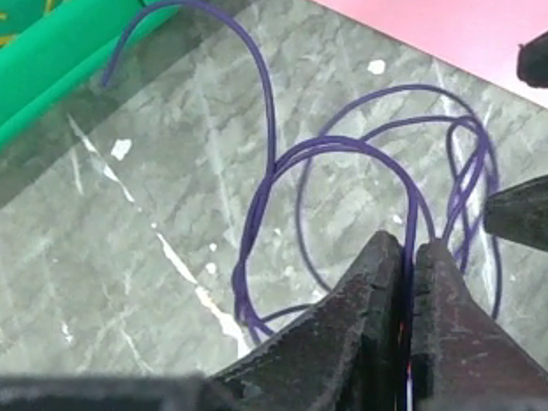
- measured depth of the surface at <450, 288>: 11 cm
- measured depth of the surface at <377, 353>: 9 cm
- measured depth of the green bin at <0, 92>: 28 cm
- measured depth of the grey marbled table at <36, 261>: 32 cm
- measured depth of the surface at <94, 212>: 32 cm
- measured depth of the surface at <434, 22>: 34 cm
